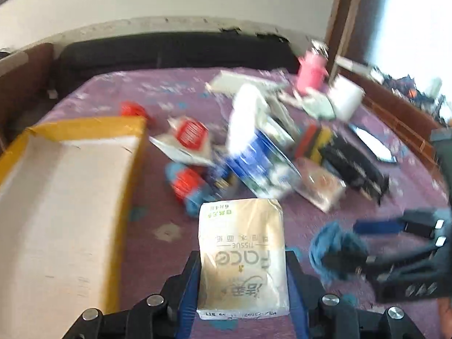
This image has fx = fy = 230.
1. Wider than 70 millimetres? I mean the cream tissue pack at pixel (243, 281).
no
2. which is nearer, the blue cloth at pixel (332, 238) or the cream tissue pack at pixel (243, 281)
the cream tissue pack
